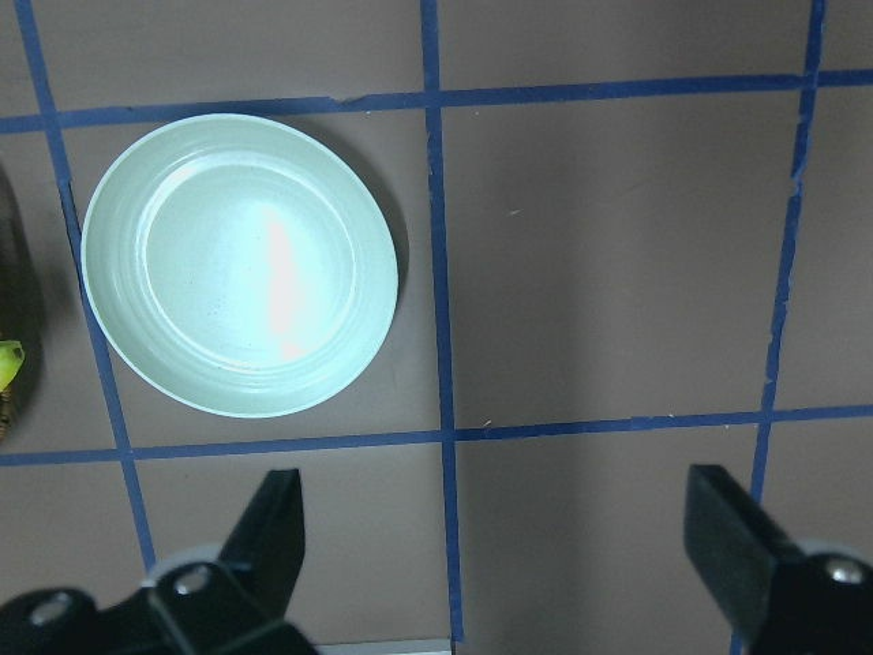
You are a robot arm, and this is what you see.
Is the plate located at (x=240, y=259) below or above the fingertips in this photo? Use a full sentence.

The plate located at (x=240, y=259) appears above the fingertips in the photo.

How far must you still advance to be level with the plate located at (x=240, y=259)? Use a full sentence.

The remaining forward travel before the fingers are even with the plate located at (x=240, y=259) is 274 millimeters.

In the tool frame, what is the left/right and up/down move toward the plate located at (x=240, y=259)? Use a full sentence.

In the end effector's frame, pointing the fingers straight at the plate located at (x=240, y=259) calls for a shift of 155 millimeters to the left and 26 millimeters up.

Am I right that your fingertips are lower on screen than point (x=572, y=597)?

No.

